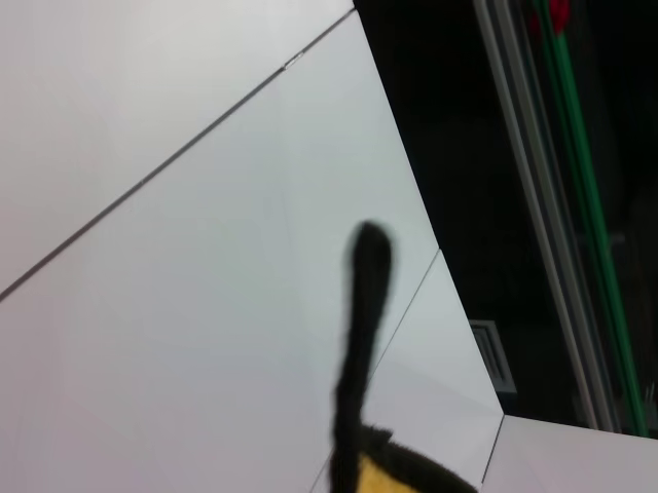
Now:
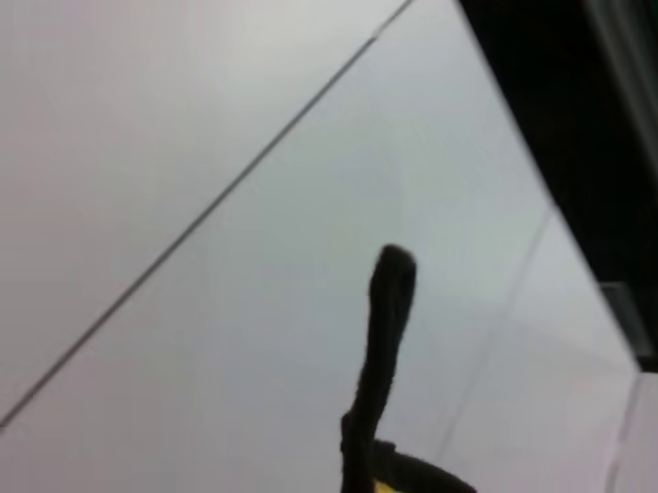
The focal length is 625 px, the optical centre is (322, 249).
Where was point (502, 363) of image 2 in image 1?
[381, 402]
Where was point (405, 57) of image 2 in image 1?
[312, 90]
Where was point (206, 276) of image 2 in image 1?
[76, 302]
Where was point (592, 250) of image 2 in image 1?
[469, 289]
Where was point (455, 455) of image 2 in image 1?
out of view
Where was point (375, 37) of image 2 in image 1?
[284, 68]
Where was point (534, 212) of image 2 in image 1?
[422, 254]
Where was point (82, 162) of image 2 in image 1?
out of view
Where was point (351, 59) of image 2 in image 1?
[257, 85]
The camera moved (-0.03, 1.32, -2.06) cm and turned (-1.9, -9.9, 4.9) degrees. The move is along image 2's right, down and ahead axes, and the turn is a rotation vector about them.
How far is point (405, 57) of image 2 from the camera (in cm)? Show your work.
Same point in image 1: (312, 90)
Lens distortion: small
Without the rotation = (312, 90) rotated by (1.9, 9.9, -4.9) degrees = (406, 63)
Parallax in y = 63 - 57 = 6 px, too small to triangulate
Depth ≈ 77.1 cm
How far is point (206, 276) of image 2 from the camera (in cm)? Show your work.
Same point in image 1: (76, 302)
Lens distortion: small
Without the rotation = (76, 302) rotated by (1.9, 9.9, -4.9) degrees = (198, 294)
Parallax in y = 294 - 276 = 18 px
Pixels from centre = 294 - 249 = 45 px
Depth = (focal length × move down - pixels from centre × move ahead) / parallax = (625 × 1.32 - 45 × (-2.06)) / 18 = (825 - (-92.7)) / 18 = 917.7 / 18 = 51.0 cm
